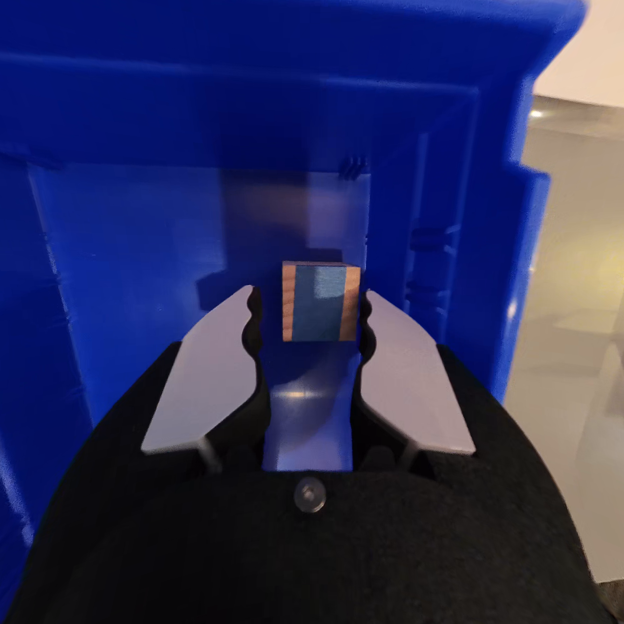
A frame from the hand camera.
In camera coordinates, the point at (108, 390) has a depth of 173 mm.
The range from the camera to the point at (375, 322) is 101 mm.
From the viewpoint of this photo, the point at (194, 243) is 155 mm away.
